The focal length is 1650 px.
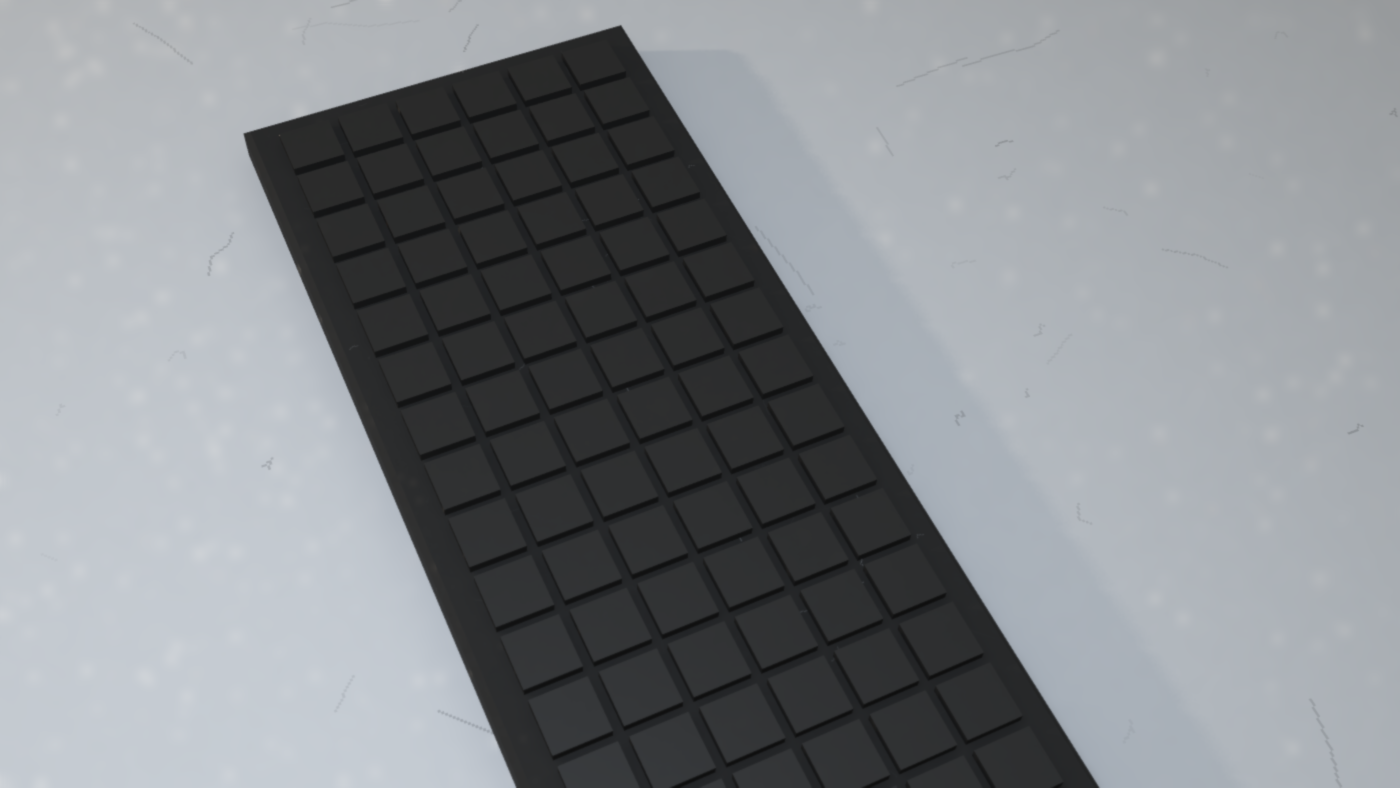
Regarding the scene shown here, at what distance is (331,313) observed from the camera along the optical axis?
48.0 centimetres

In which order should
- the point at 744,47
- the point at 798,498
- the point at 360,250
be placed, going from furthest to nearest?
the point at 744,47 → the point at 360,250 → the point at 798,498

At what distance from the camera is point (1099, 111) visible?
1.840ft

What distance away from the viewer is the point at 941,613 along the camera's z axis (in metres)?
0.429

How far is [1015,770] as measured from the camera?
1.328 feet

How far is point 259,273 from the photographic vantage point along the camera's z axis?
50.5 cm

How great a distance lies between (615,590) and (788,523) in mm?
51

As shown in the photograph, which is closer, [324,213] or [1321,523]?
[1321,523]

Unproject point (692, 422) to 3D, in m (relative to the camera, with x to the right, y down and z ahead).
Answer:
(-0.002, 0.008, 0.463)

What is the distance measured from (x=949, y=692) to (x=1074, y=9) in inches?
11.16

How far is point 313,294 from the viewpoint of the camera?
1.593ft

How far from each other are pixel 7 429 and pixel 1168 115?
382mm

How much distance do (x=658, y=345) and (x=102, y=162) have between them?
0.640ft

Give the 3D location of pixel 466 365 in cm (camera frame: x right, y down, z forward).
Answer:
(-6.6, -0.8, 46.8)

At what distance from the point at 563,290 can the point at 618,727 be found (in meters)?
0.137

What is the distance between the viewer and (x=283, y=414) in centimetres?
47.6

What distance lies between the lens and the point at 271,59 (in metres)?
0.558

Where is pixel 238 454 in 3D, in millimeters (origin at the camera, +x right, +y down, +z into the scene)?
(-130, 17, 467)

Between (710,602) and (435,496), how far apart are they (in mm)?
81

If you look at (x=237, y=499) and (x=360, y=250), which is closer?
(x=237, y=499)

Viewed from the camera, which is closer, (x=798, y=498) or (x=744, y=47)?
(x=798, y=498)

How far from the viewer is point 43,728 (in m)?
0.418

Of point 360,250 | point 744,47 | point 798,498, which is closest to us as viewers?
point 798,498
